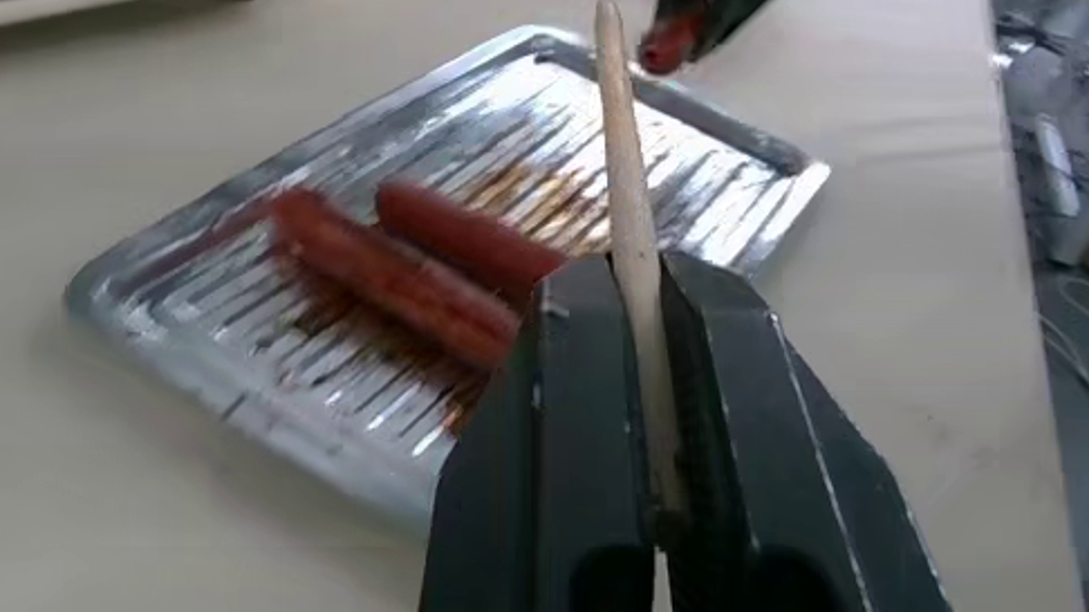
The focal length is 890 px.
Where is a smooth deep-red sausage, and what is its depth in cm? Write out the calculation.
Pixel: (406, 285)
Endpoints: (372, 305), (406, 249)
Size in pixels = √((406 − 372)² + (305 − 249)²) = 66 px
Physical size ≈ 1.7 cm
Distance = focal length × physical size / size in pixels = 890 × 1.7 / 66 = 22.9 cm
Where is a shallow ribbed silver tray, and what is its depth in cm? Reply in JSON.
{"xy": [303, 371], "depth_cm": 20.1}
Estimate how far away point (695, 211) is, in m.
0.30
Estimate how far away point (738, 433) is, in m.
0.07
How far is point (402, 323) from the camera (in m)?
0.23
